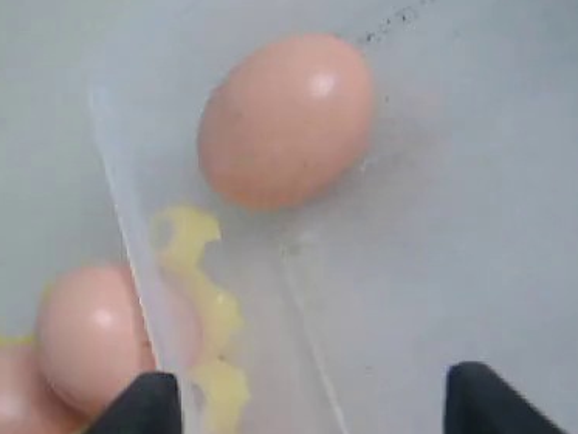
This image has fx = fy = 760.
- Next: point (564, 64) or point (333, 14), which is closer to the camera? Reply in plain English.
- Point (564, 64), I think.
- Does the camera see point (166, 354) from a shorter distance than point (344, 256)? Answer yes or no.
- yes
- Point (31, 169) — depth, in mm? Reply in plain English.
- About 329 mm.
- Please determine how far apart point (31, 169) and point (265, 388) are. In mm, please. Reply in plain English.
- 166 mm or so.
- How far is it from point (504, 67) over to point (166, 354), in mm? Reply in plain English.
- 117 mm
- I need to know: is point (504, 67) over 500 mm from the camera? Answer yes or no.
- no
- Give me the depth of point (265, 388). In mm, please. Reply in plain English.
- It's 219 mm away.
